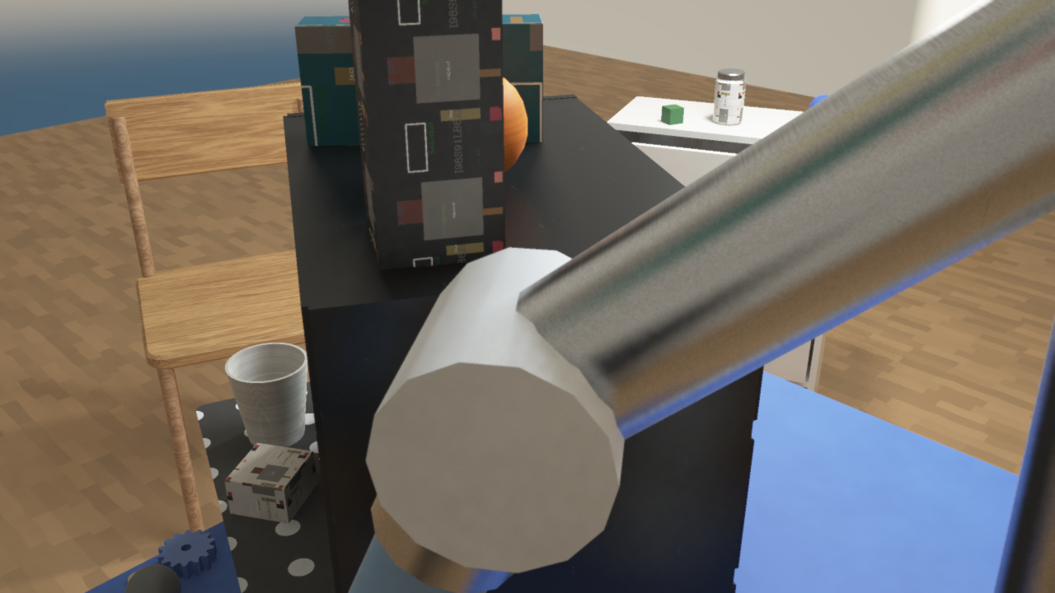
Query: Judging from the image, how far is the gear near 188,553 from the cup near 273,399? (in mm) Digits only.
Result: 179
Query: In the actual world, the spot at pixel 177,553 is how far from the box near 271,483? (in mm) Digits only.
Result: 98
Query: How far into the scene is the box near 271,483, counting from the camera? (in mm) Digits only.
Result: 864
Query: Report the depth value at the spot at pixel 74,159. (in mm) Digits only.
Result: 4327
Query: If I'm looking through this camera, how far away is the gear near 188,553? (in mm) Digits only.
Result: 816
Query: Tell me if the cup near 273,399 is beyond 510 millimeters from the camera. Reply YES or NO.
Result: YES
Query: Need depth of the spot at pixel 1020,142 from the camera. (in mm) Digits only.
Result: 250
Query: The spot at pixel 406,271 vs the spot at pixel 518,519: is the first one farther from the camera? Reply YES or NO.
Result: YES
